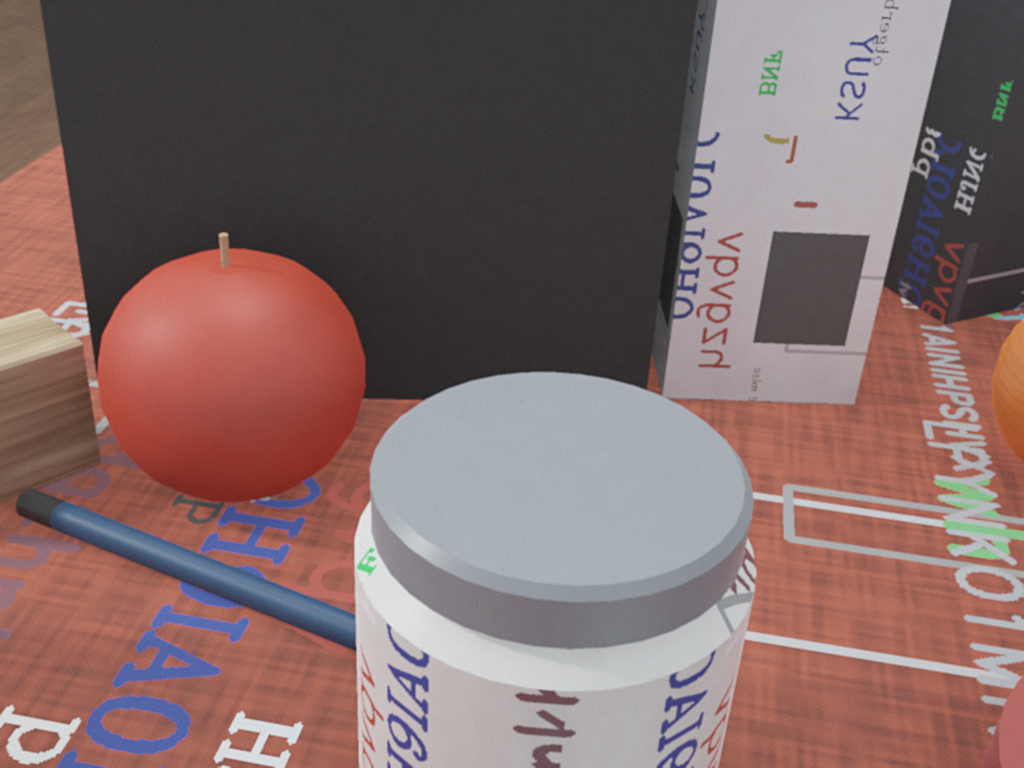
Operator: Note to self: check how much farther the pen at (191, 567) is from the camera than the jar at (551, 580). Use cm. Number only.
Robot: 13.2
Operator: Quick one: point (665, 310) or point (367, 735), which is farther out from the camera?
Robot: point (665, 310)
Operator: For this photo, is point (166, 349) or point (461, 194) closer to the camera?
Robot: point (166, 349)
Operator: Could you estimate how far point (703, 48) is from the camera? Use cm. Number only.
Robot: 38.9
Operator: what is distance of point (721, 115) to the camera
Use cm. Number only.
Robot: 38.8
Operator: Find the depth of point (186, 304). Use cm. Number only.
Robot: 33.9
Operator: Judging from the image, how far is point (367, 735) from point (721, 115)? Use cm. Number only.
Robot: 23.5
